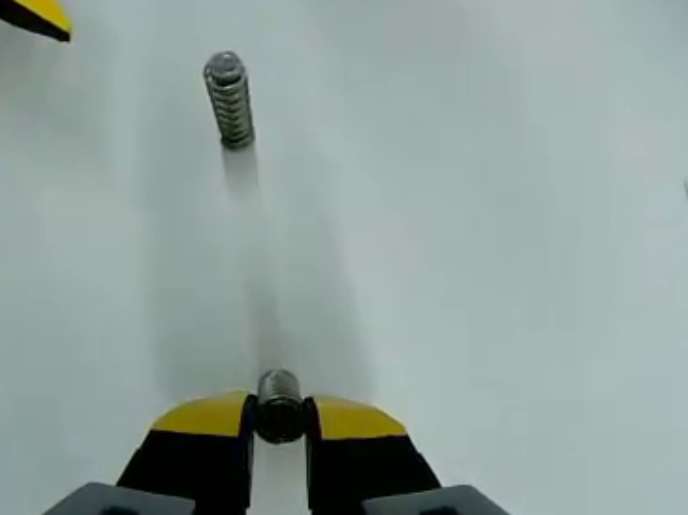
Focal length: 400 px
Quick one: the spot at pixel [98, 59] or the spot at pixel [547, 46], which is farther out from the camera?
the spot at pixel [547, 46]
Checking: how far is the spot at pixel [493, 27] from my camera right now?
0.224 m
Range to the spot at pixel [136, 168]?
0.165 m
